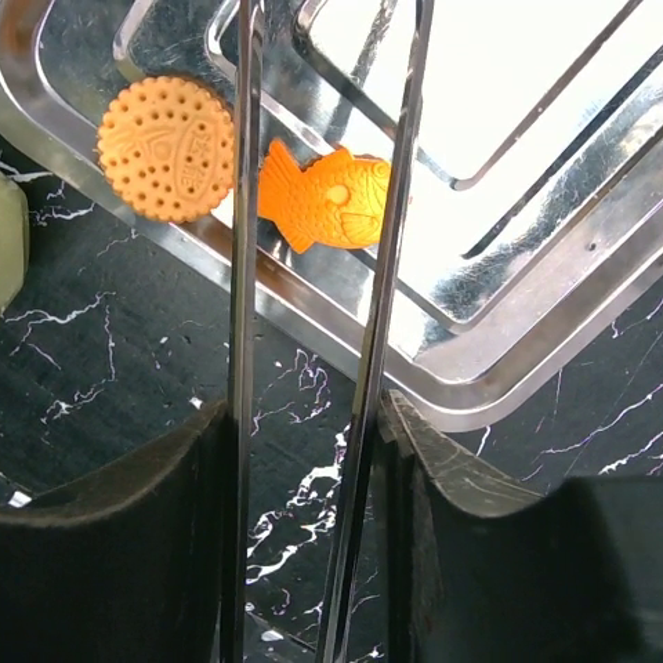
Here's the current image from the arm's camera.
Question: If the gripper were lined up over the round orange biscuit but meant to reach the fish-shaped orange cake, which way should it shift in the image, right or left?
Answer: right

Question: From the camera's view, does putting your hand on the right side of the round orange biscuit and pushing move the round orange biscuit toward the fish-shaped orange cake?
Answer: no

